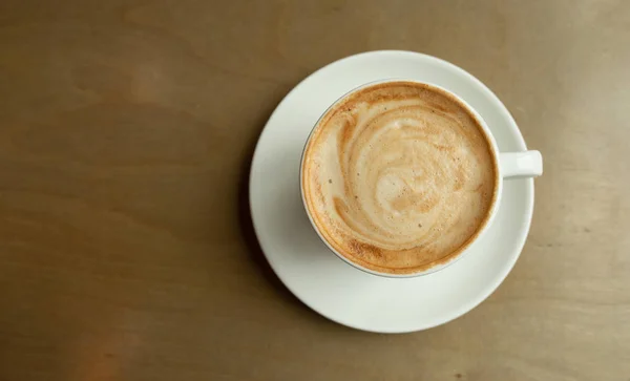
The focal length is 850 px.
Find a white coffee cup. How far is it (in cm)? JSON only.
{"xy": [505, 171], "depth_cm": 43.1}
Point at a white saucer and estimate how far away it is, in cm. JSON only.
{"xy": [338, 275], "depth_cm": 46.5}
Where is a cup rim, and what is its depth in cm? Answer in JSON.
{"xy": [467, 244], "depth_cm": 42.5}
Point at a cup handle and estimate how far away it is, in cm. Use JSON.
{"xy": [521, 164], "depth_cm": 43.0}
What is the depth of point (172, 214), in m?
0.49
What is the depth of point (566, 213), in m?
0.49
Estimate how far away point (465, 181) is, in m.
0.43
